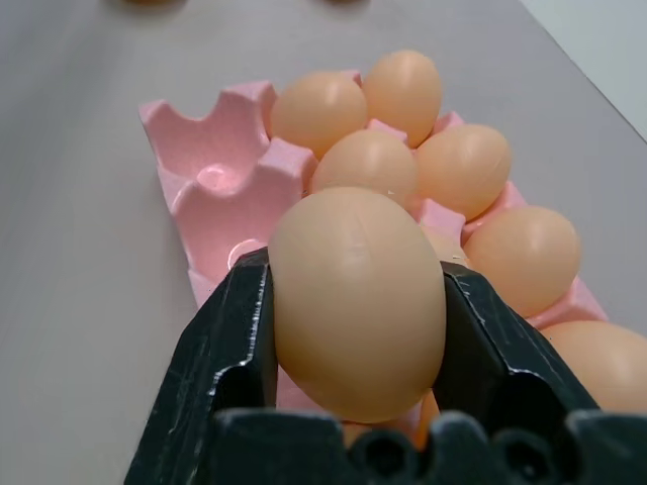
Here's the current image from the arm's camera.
Is the surface at [163, 130] set back farther from the camera than the surface at [506, 362]?
(a) Yes (b) No
a
What distance separates the surface at [463, 238] from the camera?
(a) 15.4 cm (b) 4.5 cm (c) 8.3 cm
a
Okay, the surface at [585, 67] versus the surface at [147, 256]: which one's closer to the camera?
(a) the surface at [585, 67] (b) the surface at [147, 256]
b
